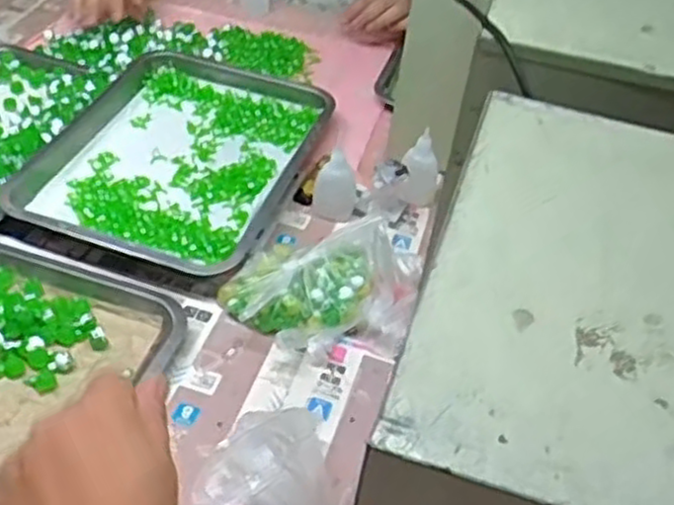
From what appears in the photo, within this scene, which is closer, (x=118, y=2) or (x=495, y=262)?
(x=495, y=262)

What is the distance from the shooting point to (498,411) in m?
0.307

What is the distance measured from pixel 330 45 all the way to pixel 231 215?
0.376m

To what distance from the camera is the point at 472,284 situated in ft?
1.181

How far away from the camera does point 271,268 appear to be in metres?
0.722

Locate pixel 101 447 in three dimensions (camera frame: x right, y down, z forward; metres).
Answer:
(-0.112, 0.092, 0.355)

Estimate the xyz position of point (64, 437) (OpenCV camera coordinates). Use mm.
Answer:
(-128, 87, 354)

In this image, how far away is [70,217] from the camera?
0.780 meters

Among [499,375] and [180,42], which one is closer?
[499,375]

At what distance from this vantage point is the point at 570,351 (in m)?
0.338

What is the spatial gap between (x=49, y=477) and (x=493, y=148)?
0.293m

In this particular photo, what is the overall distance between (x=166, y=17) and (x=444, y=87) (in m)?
0.514

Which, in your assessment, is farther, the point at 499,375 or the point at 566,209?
the point at 566,209

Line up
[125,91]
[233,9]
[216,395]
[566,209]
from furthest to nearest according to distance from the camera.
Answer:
1. [233,9]
2. [125,91]
3. [216,395]
4. [566,209]

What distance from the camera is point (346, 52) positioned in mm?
1042

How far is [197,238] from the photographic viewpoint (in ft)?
2.518

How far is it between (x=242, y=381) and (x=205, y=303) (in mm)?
99

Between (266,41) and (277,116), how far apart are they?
0.573 ft

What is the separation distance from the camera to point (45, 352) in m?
0.643

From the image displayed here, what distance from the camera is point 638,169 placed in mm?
446

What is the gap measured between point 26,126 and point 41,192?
129 millimetres

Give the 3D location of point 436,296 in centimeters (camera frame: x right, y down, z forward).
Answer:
(4.5, 2.0, 34.9)

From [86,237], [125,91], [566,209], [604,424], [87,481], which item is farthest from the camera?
[125,91]
